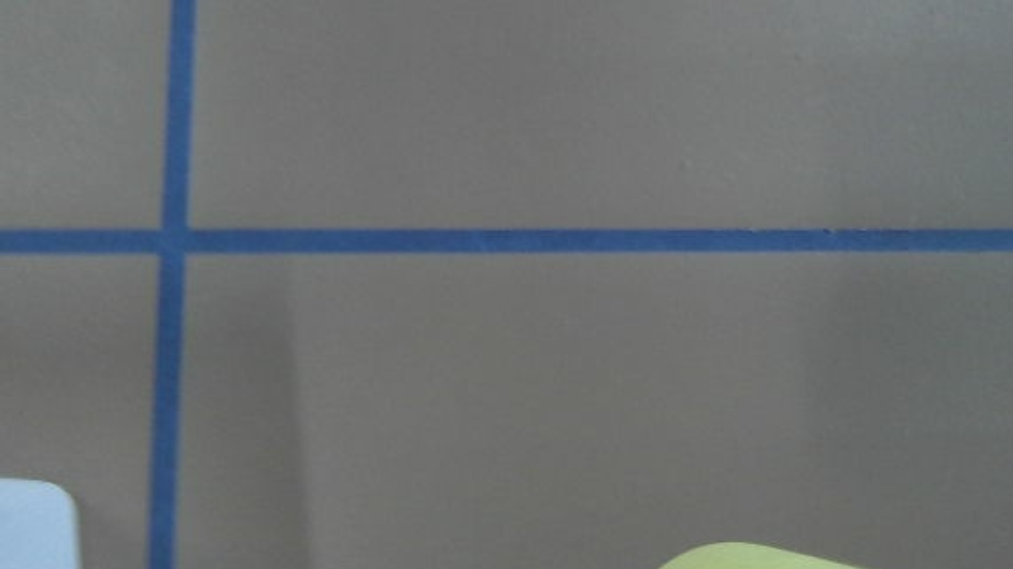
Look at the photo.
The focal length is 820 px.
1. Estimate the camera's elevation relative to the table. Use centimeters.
33.7
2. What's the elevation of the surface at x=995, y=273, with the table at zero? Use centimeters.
0.0
